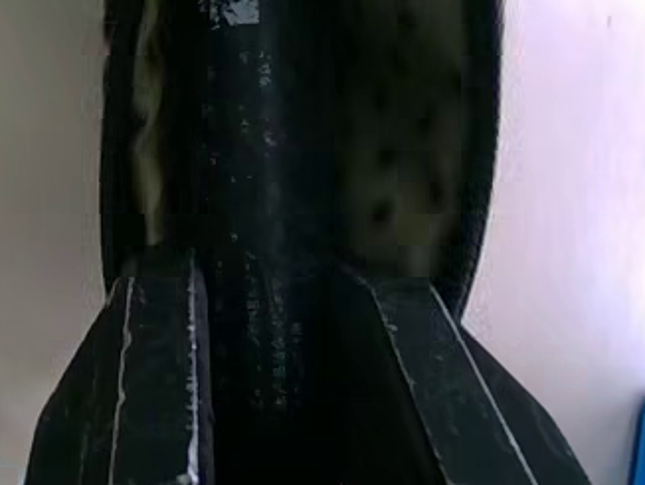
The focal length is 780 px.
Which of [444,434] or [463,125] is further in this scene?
[463,125]

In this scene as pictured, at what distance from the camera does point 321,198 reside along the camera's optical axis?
0.098 metres

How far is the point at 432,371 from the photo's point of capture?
0.235ft

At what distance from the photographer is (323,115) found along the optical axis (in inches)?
4.04

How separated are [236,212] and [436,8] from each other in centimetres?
4.0

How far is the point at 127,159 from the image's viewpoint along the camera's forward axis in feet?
0.344

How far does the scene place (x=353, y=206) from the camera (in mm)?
110

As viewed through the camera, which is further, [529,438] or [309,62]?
[309,62]

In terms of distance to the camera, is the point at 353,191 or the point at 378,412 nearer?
the point at 378,412

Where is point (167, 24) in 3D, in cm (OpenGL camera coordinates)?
(-2.1, 3.0, -10.4)

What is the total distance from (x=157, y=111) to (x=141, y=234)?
0.017 metres

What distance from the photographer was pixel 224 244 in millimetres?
94

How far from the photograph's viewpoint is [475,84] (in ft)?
0.357

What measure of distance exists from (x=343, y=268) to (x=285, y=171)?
1.4 cm

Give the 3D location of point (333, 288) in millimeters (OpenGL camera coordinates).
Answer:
(1, -5, -94)

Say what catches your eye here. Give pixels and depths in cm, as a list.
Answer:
- red marker (240, 105): 9.7 cm

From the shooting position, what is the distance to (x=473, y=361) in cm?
7.4

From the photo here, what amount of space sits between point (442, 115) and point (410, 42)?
11 millimetres
